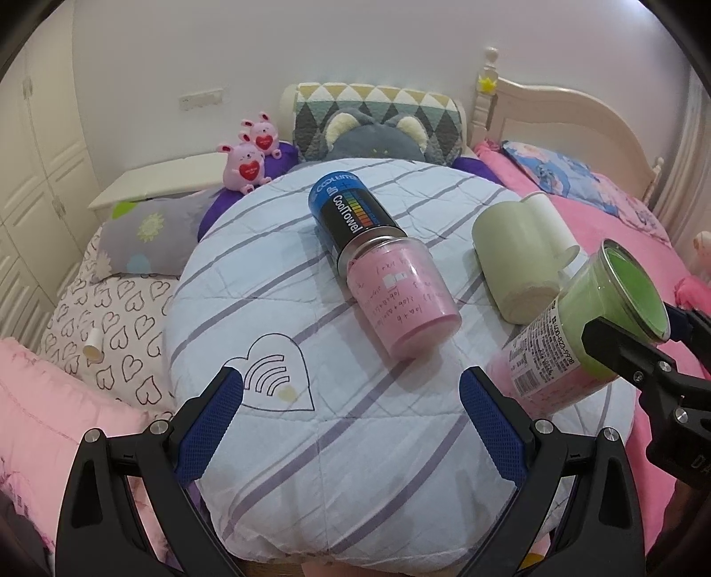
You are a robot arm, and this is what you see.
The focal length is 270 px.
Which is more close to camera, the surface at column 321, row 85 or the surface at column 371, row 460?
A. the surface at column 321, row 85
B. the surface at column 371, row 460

B.

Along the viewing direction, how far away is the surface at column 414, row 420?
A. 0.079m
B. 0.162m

B.

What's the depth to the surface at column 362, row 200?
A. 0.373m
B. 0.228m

B.

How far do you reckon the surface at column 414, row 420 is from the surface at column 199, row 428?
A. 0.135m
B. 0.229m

A.

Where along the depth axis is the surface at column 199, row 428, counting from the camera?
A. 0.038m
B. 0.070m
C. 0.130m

B.

